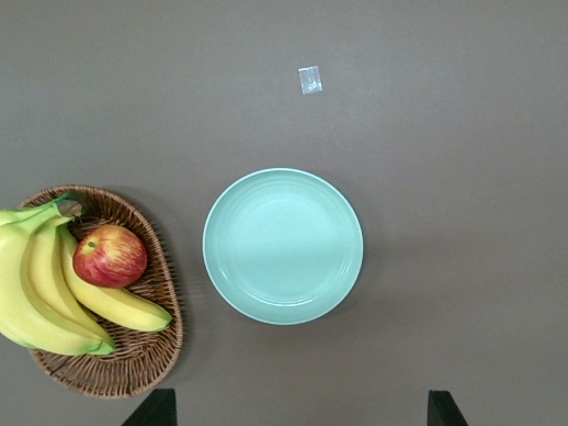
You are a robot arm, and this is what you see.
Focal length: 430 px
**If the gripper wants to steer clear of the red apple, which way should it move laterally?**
right

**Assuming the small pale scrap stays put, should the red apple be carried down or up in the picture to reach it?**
up

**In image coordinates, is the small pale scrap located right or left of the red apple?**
right

